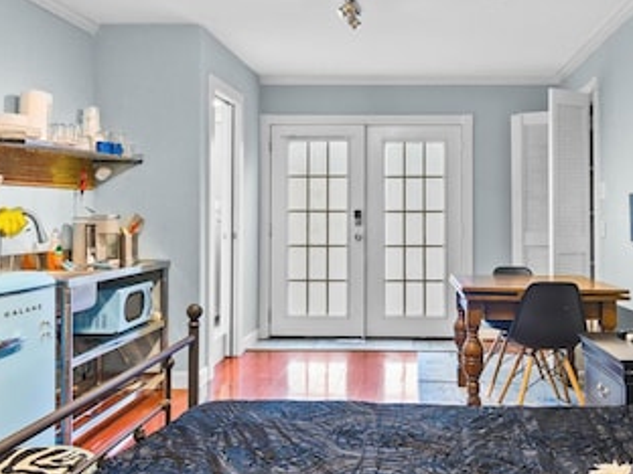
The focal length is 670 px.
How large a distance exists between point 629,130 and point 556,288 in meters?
1.29

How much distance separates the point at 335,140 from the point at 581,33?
100.0 inches

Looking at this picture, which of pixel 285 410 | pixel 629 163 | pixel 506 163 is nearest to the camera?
pixel 285 410

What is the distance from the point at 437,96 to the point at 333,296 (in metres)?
2.16

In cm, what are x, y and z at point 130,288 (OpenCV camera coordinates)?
(-109, 32, 418)

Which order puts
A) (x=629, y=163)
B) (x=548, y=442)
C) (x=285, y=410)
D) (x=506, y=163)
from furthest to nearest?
(x=506, y=163) > (x=629, y=163) > (x=285, y=410) > (x=548, y=442)

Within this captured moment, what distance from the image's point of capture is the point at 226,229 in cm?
578

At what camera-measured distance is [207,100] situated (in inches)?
194

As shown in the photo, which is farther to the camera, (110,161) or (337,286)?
(337,286)

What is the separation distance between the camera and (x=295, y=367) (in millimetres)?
5384

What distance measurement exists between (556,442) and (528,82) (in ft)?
16.3

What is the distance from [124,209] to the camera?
4.89 m

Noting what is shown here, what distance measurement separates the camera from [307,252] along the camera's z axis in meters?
6.48

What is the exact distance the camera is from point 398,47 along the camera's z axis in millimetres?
5185

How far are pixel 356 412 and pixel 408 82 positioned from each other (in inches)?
184

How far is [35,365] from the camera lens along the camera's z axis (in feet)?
10.9

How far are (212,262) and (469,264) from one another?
2496 millimetres

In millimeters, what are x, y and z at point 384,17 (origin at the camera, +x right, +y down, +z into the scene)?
(463, -1449, 4437)

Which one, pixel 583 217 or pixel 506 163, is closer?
pixel 583 217

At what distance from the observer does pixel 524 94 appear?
20.1ft

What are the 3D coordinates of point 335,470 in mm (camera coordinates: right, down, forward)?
(51, 582, 1634)

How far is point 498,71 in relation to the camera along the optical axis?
19.4ft

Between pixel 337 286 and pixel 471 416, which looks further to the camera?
pixel 337 286
